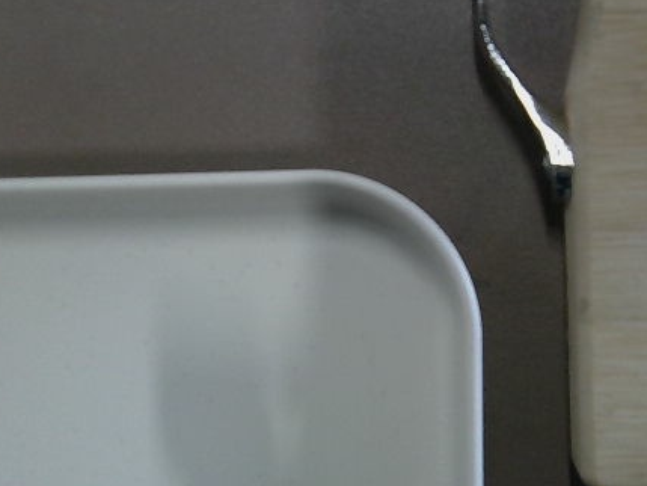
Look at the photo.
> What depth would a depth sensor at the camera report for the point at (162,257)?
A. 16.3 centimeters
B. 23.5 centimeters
A.
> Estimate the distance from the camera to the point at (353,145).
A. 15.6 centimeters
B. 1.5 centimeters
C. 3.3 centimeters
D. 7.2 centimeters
A.
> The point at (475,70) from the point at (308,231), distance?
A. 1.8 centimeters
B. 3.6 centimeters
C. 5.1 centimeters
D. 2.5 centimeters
C.
